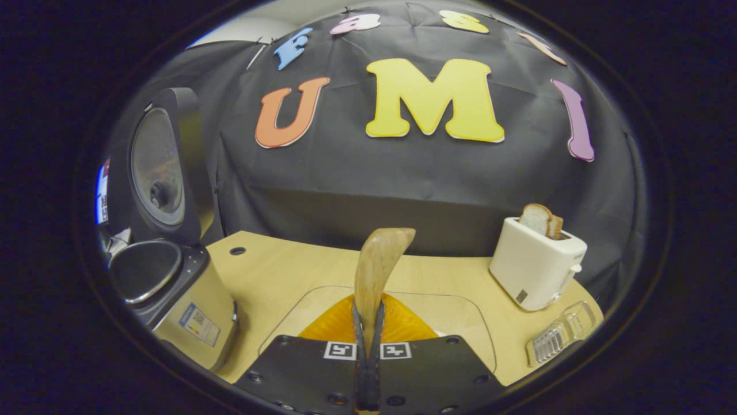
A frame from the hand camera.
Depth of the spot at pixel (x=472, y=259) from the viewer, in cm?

47.2

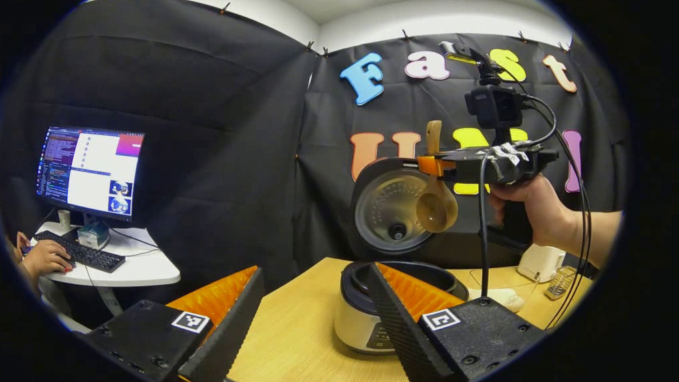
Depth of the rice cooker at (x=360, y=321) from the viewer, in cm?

23.6

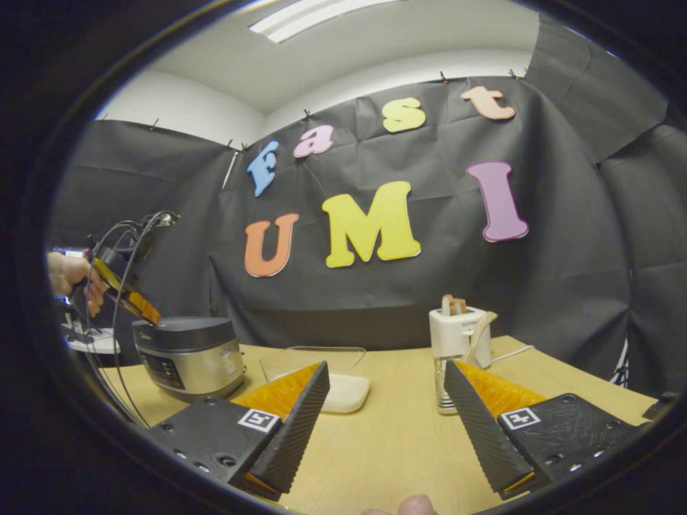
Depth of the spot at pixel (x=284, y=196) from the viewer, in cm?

106.9

